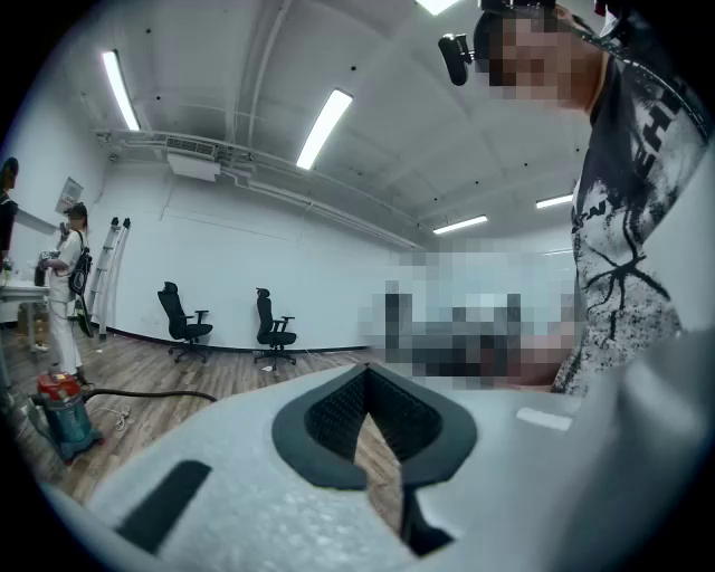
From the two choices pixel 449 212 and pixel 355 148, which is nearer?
pixel 355 148

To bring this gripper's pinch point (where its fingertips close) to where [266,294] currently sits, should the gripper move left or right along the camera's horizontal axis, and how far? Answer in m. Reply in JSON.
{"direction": "left", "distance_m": 1.576}

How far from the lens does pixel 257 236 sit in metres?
2.698

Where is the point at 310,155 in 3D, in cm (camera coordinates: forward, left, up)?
(177.8, 65.5, 160.2)

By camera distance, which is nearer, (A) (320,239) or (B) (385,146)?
(B) (385,146)

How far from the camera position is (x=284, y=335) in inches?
96.51

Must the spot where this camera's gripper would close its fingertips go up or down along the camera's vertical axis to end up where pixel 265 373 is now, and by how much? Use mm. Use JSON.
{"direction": "down", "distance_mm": 1160}

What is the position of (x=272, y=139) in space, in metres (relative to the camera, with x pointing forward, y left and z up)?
(2.060, 1.468, 2.353)

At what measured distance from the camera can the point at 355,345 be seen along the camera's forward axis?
3.745 m

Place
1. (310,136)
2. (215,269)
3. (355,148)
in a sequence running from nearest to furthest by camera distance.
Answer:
(310,136), (215,269), (355,148)

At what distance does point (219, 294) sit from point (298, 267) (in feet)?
4.845

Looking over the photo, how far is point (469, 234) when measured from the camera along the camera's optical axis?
408.3cm

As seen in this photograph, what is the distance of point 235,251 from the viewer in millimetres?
2470

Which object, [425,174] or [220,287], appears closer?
[220,287]

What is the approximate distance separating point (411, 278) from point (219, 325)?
4729mm

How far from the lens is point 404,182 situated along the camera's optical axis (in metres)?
3.350

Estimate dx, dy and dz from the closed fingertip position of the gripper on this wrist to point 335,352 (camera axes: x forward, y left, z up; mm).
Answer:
(3285, 569, -1398)

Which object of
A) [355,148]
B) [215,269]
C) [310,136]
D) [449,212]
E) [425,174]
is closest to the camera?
[310,136]

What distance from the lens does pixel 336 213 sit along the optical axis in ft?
10.214

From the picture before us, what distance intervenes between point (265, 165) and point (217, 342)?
9.904ft

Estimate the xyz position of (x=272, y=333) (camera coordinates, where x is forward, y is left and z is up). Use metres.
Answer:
(2.366, 1.384, -0.767)

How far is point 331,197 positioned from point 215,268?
253.8cm

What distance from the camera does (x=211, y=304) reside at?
2215 millimetres

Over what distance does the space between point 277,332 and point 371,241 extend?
9.705 feet

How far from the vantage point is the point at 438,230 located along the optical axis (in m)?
3.539

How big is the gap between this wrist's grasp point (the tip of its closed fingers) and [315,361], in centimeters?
302.7

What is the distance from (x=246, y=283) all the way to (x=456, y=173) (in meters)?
4.424
